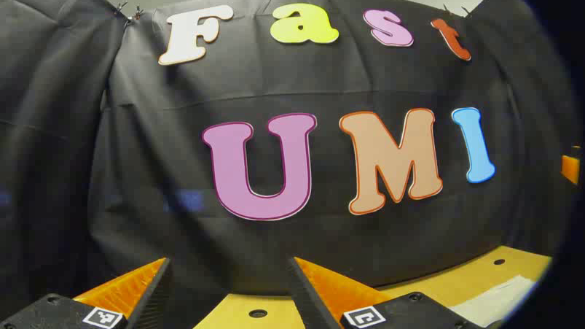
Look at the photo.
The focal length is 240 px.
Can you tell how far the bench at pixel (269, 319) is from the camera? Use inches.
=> about 20in
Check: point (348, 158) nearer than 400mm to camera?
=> no
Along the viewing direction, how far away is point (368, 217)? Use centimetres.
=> about 62cm
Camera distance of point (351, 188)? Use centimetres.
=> about 61cm
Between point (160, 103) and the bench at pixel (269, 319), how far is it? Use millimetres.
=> about 810mm
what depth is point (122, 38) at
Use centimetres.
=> about 68cm
